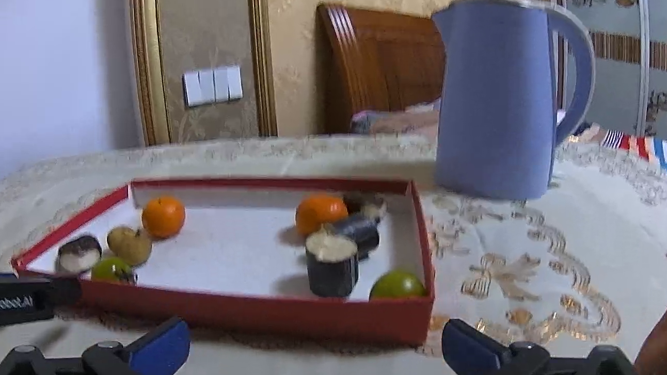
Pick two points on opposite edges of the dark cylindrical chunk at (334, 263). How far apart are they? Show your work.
Real size ≈ 3.3 cm
Endpoints: (306, 263), (358, 263)
Size in the image = 358 - 306 = 52 px
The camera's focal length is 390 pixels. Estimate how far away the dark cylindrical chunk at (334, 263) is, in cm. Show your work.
Depth = focal length · real size / size in the image = 390 · 3.3 / 52 = 24.8 cm
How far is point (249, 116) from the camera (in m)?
1.12
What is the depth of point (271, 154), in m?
0.60
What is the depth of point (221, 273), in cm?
28.7
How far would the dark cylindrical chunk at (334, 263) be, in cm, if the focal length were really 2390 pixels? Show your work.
Depth = focal length · real size / size in the image = 2390 · 3.3 / 52 = 151.7 cm
